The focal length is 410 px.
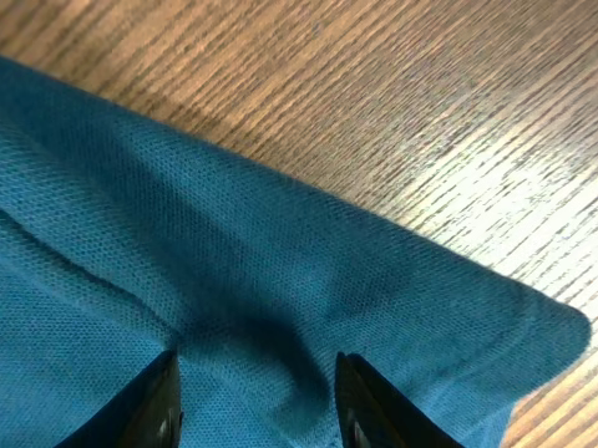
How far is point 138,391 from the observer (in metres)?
0.069

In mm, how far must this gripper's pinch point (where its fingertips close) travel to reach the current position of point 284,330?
19

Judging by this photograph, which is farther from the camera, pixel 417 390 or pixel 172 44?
pixel 417 390

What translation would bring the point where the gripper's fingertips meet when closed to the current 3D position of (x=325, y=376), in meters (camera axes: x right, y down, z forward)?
(0.015, 0.009, 0.022)

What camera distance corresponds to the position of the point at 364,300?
0.374 feet

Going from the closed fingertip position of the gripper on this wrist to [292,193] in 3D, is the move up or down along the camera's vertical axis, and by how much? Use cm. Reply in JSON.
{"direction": "up", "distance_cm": 4.2}

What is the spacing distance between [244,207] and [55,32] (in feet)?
0.192

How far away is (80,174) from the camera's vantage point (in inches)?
3.50

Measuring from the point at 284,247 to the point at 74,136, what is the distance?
5.8 centimetres

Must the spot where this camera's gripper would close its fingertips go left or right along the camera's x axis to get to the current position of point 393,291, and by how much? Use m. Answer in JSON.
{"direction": "right", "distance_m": 0.034}

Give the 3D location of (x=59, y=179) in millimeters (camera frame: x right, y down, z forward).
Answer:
(-53, -10, 85)

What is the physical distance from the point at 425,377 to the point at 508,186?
0.060 metres

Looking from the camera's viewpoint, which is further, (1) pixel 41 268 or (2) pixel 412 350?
(2) pixel 412 350

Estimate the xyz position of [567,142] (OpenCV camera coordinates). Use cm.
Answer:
(7.5, -2.3, 11.9)

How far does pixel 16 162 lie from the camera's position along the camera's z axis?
0.268 feet

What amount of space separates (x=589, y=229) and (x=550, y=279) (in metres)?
0.019

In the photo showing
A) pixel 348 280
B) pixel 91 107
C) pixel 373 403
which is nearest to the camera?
pixel 373 403

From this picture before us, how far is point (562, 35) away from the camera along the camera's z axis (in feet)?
0.364

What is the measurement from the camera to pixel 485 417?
129 mm

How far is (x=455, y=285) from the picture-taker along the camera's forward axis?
0.118m

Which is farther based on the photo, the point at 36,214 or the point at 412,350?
the point at 412,350

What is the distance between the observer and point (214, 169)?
3.83 inches

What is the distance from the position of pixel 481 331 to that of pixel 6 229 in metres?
0.127

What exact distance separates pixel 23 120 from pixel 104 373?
0.069 meters

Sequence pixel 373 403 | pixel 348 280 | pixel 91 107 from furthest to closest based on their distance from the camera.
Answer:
pixel 348 280
pixel 91 107
pixel 373 403

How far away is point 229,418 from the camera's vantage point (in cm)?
11.5

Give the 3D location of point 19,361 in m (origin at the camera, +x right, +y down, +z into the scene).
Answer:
(-0.074, 0.037, 0.101)
